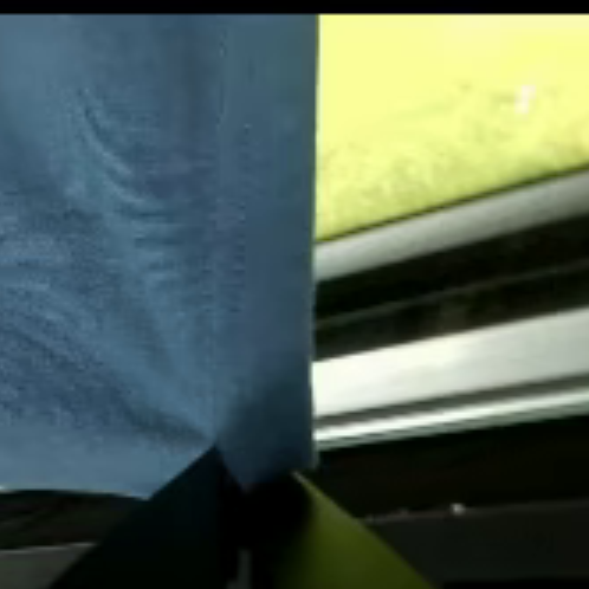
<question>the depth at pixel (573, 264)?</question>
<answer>Around 25.7 cm.</answer>
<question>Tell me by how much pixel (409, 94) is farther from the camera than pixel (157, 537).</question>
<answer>Estimated 12.1 cm.</answer>
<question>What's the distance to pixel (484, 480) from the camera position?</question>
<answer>That's 28.8 cm.</answer>
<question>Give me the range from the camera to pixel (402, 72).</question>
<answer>The camera is 23.2 cm from pixel (402, 72).</answer>
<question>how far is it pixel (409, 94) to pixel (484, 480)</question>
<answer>It's about 13.7 cm.</answer>
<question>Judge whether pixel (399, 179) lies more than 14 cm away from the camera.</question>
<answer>yep</answer>
